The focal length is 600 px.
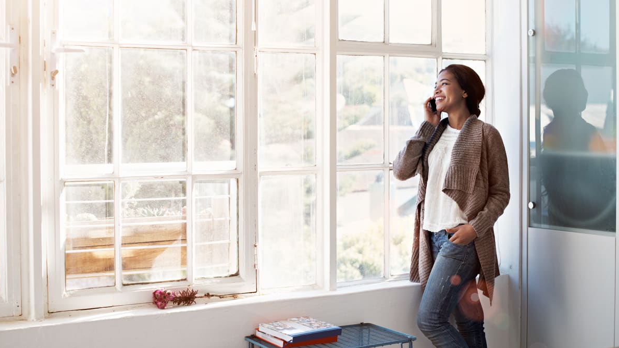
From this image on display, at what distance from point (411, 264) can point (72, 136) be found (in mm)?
1784

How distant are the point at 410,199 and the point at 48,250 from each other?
1.84 metres

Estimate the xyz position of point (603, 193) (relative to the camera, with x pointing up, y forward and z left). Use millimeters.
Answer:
(-93, 2927, -1433)

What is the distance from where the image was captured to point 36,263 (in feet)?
7.96

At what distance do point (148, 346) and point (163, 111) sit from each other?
1.03 m

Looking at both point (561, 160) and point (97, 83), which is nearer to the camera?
point (97, 83)

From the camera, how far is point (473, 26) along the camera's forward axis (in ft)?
11.4

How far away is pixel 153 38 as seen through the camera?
269 cm

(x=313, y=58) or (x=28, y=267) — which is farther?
(x=313, y=58)

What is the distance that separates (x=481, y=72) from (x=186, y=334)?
2210 millimetres

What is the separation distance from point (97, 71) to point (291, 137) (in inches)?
37.4

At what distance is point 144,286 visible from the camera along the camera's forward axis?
8.79 ft

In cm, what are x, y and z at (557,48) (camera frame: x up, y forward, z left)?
(66, 314, -130)

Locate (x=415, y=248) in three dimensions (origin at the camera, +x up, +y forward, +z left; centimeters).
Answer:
(-39, 313, -55)

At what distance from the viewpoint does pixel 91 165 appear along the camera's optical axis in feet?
8.50

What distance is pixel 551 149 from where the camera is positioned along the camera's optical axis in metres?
3.19

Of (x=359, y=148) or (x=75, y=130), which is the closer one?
(x=75, y=130)

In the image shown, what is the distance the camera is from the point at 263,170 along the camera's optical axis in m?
2.91

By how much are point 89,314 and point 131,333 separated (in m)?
0.20

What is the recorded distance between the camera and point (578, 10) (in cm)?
303

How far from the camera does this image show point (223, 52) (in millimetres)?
2814
